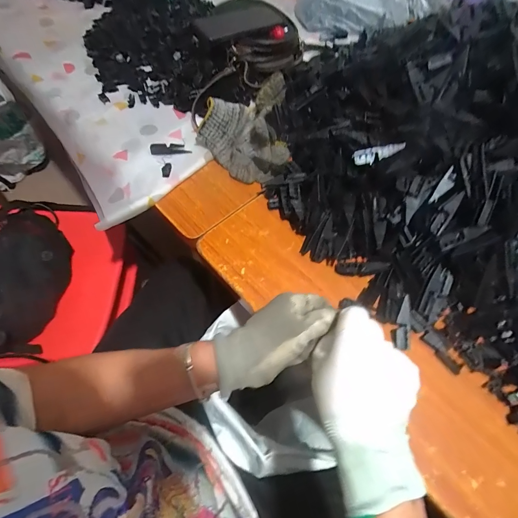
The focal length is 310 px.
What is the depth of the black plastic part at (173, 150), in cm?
51.3
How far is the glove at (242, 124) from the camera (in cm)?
51.4
